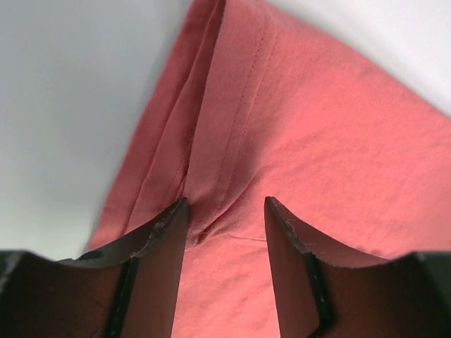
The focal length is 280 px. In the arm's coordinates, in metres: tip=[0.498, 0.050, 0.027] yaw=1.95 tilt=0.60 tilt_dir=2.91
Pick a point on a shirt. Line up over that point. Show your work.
Shirt: pixel (317, 127)
Spot straight below the gripper: (221, 199)
Gap right in the image ≈ 0.061 m
Gap up in the image ≈ 0.035 m
Image right, in the arm's axes = (cos(yaw), sin(yaw)) = (cos(1.95), sin(1.95)) = (-0.370, 0.929)
Image up, in the arm's axes = (-sin(yaw), cos(yaw)) = (-0.929, -0.370)
Move = gap right * image right + gap up * image up = 0.061 * (-0.370, 0.929) + 0.035 * (-0.929, -0.370) = (-0.055, 0.044) m
Goal = tip + move = (0.498, 0.050) + (-0.055, 0.044) = (0.443, 0.094) m
Distance to move = sqrt((-0.055)^2 + 0.044^2) = 0.070 m
Lined up before moving (within 0.02 m)? 0.070 >= 0.02, so no
